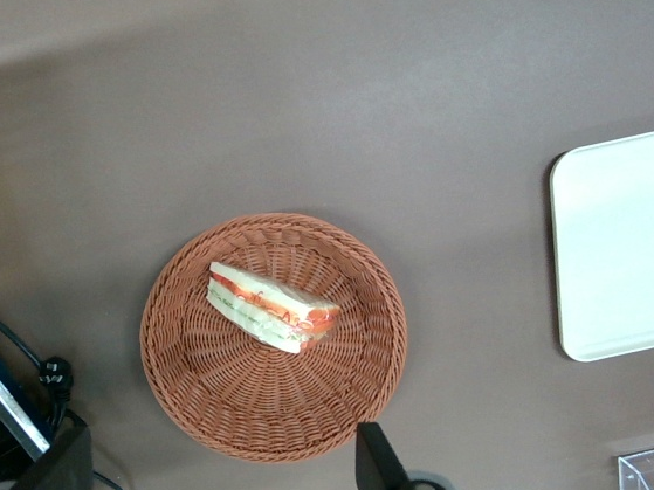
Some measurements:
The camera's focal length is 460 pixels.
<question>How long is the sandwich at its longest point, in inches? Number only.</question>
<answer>5.6</answer>
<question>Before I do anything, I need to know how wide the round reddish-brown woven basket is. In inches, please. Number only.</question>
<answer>11.5</answer>
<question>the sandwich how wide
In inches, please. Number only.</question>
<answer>2.3</answer>
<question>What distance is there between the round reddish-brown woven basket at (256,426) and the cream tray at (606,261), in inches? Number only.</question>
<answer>18.5</answer>
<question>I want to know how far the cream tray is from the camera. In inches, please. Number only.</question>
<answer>21.5</answer>
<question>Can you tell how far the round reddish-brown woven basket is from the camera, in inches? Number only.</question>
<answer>22.0</answer>
